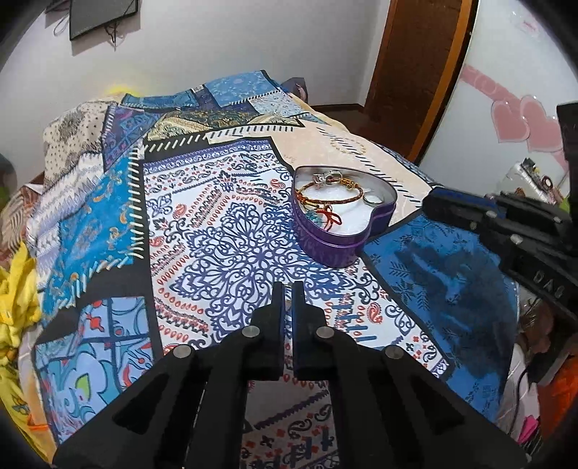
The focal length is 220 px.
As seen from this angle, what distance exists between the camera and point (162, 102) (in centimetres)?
54.6

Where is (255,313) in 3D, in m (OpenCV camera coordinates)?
(-0.015, 0.037, 0.096)

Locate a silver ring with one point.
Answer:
(371, 199)

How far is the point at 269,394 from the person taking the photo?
95 mm

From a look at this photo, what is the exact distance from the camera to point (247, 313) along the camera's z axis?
0.14 m

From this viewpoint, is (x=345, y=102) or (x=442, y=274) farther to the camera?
(x=345, y=102)

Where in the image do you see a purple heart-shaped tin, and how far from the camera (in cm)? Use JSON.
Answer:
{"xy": [327, 248], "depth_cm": 16.3}

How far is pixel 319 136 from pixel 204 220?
219mm

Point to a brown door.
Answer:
(415, 54)

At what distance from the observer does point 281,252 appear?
0.592ft

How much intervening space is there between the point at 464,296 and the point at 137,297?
0.874 ft

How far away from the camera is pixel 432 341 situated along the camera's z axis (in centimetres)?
12.7

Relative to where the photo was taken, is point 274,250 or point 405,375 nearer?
point 405,375

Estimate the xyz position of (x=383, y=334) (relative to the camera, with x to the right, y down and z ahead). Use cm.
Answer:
(6.7, 7.3, 13.6)

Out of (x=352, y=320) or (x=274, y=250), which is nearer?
(x=352, y=320)

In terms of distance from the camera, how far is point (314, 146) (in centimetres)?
29.1

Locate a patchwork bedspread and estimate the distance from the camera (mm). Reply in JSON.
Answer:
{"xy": [216, 231], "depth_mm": 187}

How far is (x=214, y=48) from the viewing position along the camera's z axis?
3.025 ft

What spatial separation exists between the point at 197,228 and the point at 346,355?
0.16 metres

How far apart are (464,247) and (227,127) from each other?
0.33m

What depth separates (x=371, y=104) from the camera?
5.882 ft
